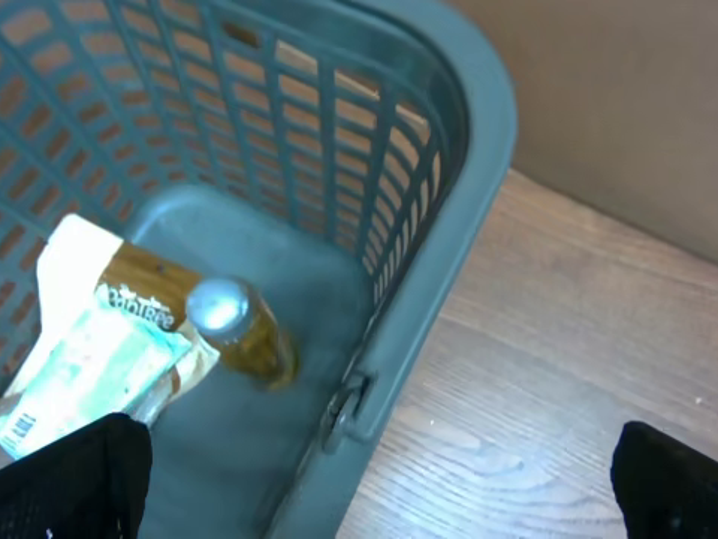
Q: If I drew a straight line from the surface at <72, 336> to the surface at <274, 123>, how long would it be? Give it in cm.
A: 20.6 cm
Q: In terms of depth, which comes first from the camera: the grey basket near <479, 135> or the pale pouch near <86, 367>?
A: the grey basket
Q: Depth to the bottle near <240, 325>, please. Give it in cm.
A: 25.0 cm
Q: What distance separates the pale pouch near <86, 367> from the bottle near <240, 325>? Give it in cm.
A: 16.1 cm
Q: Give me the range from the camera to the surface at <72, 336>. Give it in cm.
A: 34.6 cm
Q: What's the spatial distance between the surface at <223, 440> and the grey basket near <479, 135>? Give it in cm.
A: 31.1 cm
